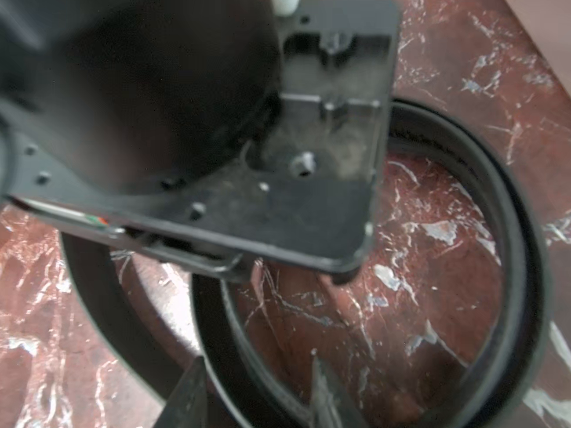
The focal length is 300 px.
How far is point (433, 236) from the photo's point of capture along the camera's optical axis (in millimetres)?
147

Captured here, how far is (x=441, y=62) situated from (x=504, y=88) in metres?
0.034

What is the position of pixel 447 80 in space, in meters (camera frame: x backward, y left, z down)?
(-0.168, -0.086, -0.068)

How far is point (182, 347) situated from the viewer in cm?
16.2

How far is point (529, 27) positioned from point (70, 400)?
0.320 metres

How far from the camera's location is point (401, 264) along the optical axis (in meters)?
0.147

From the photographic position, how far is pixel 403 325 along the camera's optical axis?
0.140 meters

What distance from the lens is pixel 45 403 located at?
0.173m

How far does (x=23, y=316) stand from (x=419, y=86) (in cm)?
29.6

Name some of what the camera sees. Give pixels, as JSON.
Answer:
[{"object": "loose belt", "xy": [516, 236]}]

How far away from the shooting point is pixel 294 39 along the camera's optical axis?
72 millimetres

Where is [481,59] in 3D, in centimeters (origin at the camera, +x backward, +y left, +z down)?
(-16.7, -10.3, -7.7)

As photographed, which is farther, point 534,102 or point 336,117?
point 534,102

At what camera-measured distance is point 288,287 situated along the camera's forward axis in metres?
0.157

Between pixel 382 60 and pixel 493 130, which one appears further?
pixel 493 130

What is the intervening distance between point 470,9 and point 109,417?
11.69 inches

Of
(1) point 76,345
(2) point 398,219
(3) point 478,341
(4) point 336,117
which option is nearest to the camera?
(4) point 336,117

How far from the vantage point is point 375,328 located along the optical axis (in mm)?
142
